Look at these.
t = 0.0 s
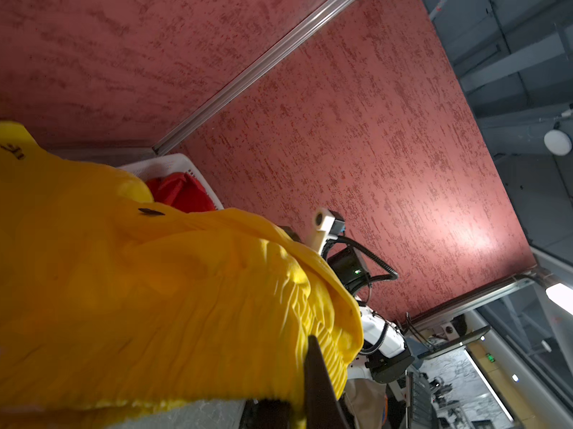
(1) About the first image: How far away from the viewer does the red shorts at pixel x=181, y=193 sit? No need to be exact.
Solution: 632 mm
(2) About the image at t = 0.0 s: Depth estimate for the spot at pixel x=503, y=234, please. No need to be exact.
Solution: 790 mm
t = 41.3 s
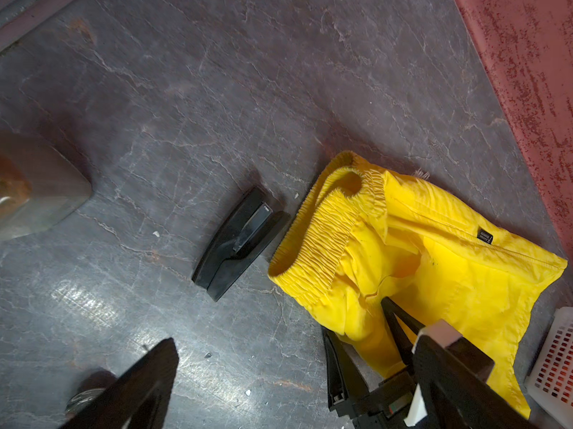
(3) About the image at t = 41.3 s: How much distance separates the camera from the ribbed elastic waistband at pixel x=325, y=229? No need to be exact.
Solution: 247 mm
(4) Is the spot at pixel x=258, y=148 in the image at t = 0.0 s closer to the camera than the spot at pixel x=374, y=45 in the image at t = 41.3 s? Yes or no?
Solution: no
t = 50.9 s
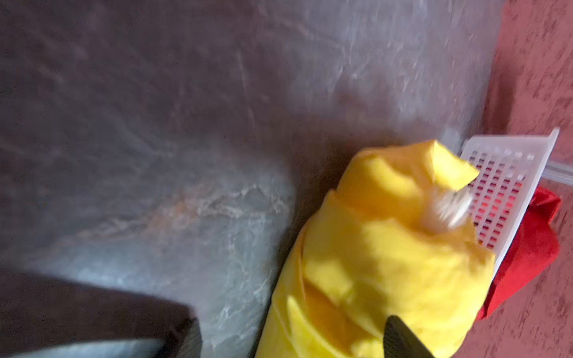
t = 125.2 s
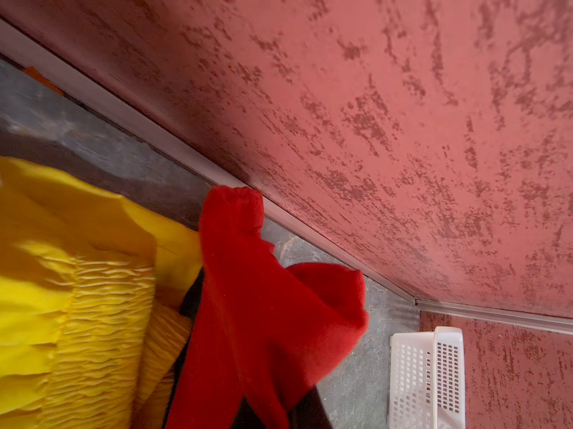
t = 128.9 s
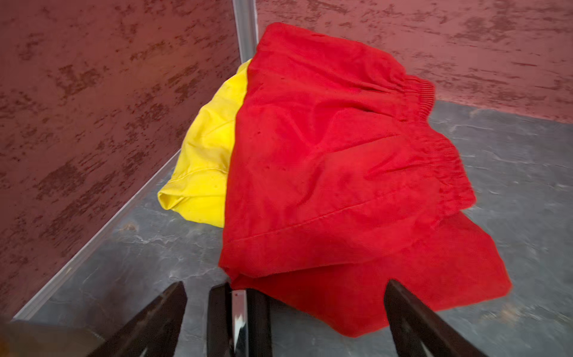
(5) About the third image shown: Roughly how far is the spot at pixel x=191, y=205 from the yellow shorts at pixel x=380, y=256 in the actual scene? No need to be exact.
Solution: 69 mm
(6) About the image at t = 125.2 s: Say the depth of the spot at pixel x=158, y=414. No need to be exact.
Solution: 182 mm
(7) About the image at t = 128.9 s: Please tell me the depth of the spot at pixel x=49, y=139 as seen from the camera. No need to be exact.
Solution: 208 mm
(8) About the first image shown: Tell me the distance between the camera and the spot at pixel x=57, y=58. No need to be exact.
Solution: 369 mm
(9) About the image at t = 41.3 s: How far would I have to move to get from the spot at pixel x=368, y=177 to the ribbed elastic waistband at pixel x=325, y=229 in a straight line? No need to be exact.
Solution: 66 mm
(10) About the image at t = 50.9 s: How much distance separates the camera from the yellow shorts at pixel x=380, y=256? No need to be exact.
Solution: 101 mm
